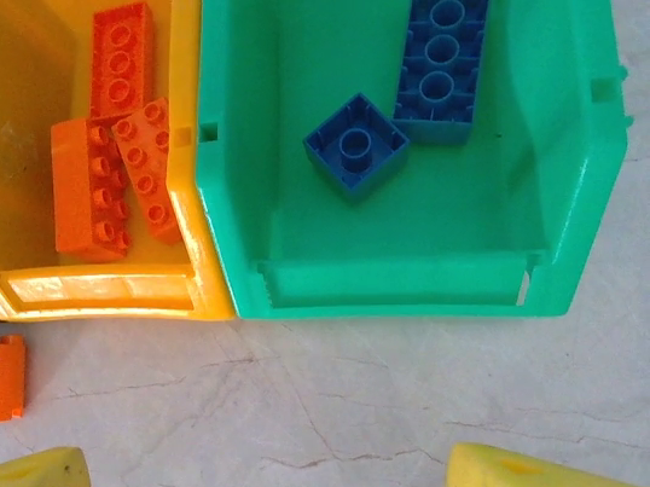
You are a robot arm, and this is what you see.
Want the yellow-orange bin at x=10, y=63 closer to the image centre? Push it from which side, left or right? Return JSON. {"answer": "left"}
Would nudging the camera leftward bring the yellow-orange bin at x=10, y=63 closer to the middle of the view? Return JSON. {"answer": "yes"}
